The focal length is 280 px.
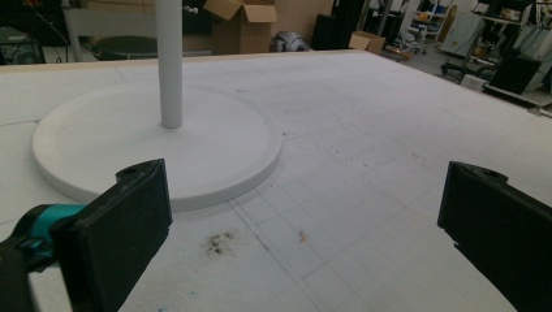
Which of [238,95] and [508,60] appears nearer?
[238,95]

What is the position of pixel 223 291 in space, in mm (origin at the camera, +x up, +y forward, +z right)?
(-74, 153, -29)

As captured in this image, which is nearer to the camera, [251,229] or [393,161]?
[251,229]

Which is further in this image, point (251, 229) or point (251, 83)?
point (251, 83)

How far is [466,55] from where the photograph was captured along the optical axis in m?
3.130

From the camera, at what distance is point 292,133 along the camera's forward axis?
0.318m

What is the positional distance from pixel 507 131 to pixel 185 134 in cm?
48.0

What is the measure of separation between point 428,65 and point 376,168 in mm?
3670

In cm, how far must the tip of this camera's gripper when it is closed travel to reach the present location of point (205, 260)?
9.2

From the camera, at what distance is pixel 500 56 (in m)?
2.904

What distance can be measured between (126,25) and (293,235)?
2090 mm

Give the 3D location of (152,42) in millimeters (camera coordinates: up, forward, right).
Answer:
(517, 1275, -560)

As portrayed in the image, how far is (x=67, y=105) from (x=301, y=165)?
0.230 meters

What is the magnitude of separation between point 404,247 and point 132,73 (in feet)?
1.288

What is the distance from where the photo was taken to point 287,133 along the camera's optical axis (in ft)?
1.036

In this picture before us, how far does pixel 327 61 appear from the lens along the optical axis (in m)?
0.630

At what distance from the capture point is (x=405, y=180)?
277mm

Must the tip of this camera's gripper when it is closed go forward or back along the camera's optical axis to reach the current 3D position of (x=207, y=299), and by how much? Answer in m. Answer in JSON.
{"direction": "forward", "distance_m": 0.034}

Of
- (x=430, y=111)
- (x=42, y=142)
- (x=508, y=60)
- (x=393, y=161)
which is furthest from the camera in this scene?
(x=508, y=60)

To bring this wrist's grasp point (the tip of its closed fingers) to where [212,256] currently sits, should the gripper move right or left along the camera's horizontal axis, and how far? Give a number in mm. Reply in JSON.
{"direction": "left", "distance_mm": 48}

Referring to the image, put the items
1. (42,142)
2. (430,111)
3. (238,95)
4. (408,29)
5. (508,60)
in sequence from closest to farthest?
1. (42,142)
2. (238,95)
3. (430,111)
4. (508,60)
5. (408,29)

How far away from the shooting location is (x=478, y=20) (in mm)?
3086

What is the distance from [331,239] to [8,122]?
0.294m

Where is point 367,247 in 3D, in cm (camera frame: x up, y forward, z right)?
(-6.4, 19.7, 6.4)

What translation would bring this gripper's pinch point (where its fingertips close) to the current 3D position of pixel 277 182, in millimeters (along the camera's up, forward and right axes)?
(-15, 127, -8)

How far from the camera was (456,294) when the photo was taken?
0.176m

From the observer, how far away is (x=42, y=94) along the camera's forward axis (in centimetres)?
30.2
